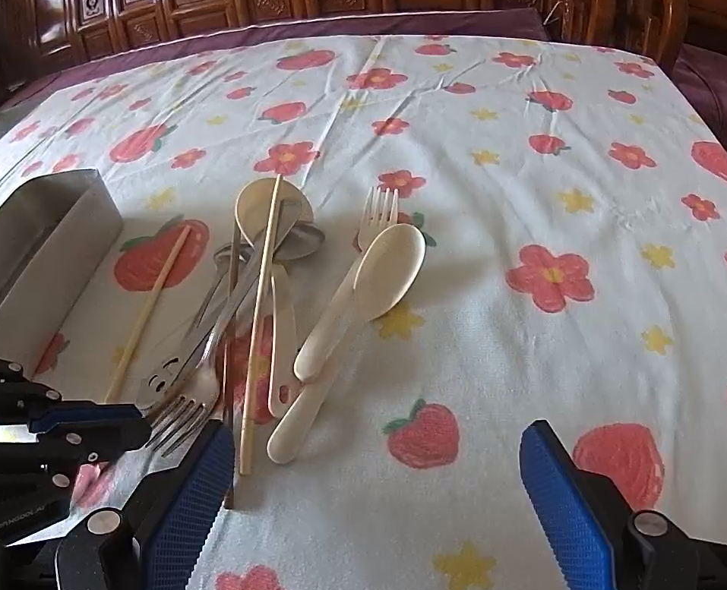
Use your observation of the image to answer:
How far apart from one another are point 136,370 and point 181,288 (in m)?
0.07

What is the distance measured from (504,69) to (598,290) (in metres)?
0.35

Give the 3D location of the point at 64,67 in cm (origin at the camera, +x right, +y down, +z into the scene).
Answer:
(-116.6, -89.1, 139.3)

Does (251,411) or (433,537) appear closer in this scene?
(433,537)

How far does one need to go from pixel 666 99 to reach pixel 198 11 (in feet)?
4.39

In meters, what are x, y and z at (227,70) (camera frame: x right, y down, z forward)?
(-0.195, -0.321, 0.594)

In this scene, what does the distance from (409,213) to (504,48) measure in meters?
0.39

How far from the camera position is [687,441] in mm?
186

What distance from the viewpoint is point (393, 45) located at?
0.58 metres

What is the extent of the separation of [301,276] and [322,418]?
10.1cm

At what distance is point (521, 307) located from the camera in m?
0.26

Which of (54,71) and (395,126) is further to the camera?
(54,71)

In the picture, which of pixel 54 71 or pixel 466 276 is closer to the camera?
pixel 466 276

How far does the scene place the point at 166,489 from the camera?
0.08m

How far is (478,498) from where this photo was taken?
0.618 feet

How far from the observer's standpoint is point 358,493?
19.7cm

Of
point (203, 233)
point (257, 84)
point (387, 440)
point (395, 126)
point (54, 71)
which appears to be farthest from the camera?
point (54, 71)

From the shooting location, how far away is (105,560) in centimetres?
6.1

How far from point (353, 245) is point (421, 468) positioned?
0.16m

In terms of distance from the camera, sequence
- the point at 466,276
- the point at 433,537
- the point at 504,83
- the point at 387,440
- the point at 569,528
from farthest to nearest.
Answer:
the point at 504,83, the point at 466,276, the point at 387,440, the point at 433,537, the point at 569,528

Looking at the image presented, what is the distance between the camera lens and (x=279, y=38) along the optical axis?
3.379 ft

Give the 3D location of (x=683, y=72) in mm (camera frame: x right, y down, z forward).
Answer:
(611, -437, 672)

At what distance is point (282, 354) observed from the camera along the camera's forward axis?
234 millimetres
